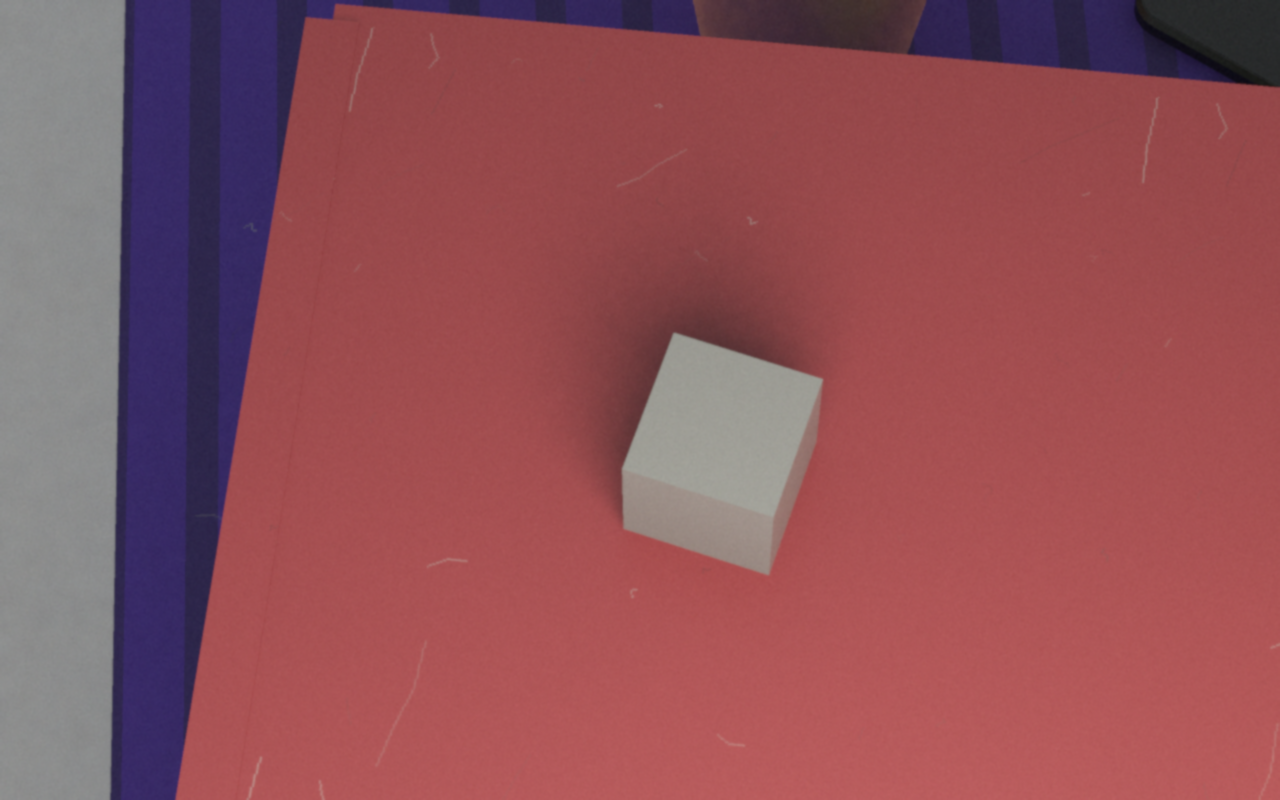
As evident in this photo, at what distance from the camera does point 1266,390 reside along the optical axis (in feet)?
1.891

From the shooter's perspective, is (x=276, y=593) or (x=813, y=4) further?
(x=813, y=4)

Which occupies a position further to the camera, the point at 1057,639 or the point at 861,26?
the point at 861,26

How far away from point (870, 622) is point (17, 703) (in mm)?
1345

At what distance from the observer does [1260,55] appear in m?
1.023

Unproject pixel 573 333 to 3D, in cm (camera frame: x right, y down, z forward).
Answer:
(-1.1, -1.1, 58.1)

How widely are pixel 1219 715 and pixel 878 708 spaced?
0.054 metres

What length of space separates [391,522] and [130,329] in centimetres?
44.5

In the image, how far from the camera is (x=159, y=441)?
983 millimetres

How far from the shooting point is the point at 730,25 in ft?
3.165

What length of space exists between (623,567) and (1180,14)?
0.513 metres

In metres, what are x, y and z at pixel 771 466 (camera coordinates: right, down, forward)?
(0.021, 0.010, 0.544)

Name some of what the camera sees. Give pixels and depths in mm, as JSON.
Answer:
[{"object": "block", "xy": [720, 453], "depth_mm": 545}]

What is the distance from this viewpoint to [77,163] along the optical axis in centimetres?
198.0

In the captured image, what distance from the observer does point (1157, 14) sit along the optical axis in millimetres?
1029

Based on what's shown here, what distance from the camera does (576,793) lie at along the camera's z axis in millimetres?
548

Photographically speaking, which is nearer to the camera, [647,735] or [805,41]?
[647,735]

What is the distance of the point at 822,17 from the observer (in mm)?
939
